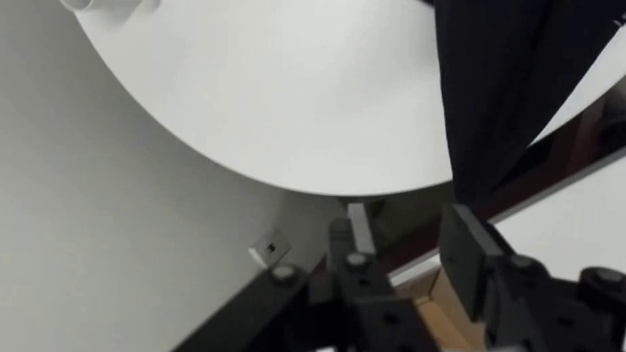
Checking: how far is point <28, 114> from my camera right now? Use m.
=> ~0.897 meters
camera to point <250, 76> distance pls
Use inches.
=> ~27.6 inches
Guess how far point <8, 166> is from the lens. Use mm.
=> ~818 millimeters
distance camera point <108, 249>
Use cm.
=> ~86.0 centimeters
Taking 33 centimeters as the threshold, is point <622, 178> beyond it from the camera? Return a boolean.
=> True
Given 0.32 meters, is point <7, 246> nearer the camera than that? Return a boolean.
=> False
